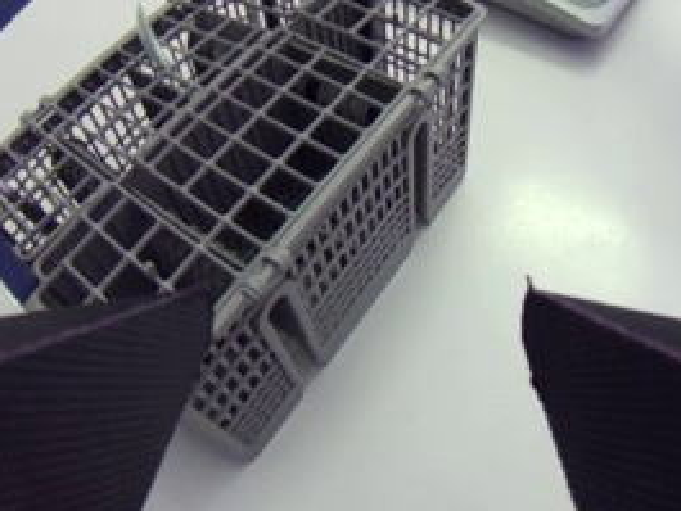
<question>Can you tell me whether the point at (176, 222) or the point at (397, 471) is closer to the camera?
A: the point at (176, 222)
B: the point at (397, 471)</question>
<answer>A</answer>
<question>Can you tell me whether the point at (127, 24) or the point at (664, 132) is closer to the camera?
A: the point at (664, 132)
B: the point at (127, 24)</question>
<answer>A</answer>
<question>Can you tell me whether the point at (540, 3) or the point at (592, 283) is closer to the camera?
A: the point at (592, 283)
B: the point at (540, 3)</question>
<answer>A</answer>
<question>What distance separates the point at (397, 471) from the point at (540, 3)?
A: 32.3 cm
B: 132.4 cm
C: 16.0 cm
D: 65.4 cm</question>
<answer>A</answer>
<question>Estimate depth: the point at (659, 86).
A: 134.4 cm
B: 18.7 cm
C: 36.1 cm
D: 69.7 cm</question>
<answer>C</answer>
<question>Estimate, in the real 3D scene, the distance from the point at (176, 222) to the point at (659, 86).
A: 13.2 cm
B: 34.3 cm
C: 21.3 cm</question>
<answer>B</answer>
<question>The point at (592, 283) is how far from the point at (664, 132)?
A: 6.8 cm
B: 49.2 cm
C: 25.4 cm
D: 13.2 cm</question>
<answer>D</answer>
